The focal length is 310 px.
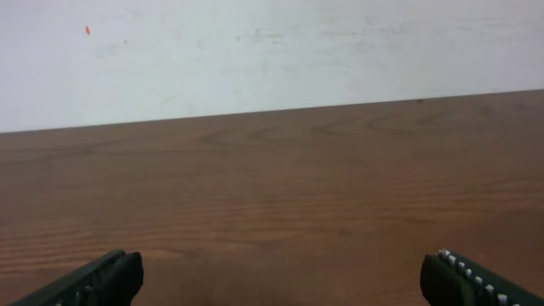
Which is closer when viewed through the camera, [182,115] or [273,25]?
[273,25]

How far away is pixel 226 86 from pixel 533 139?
533 millimetres

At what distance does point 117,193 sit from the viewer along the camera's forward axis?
0.405m

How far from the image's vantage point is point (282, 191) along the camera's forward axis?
396mm

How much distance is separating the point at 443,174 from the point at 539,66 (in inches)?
19.03

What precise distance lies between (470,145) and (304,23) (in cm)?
34.6

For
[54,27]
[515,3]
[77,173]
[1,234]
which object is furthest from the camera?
[515,3]

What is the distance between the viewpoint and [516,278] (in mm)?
270

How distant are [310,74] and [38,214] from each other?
0.476 meters

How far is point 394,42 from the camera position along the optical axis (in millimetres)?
591

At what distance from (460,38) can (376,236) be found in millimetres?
501

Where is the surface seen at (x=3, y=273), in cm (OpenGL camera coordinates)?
(-25.9, -11.6, -30.5)

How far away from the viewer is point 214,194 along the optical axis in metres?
0.396

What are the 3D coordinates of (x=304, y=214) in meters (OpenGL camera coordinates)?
(0.038, -0.071, -0.357)

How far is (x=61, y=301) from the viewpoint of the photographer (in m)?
0.067

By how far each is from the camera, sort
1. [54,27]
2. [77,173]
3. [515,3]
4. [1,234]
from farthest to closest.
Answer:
[515,3], [54,27], [77,173], [1,234]

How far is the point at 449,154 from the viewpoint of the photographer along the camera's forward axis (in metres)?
0.456

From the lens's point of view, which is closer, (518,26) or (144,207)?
(144,207)

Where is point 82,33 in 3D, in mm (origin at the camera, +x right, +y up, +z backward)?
(-310, 196, -520)

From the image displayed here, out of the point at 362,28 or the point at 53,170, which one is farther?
the point at 362,28

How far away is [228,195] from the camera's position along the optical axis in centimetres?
39.3

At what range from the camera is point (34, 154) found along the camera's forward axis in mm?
503

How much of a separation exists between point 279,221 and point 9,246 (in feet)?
0.942
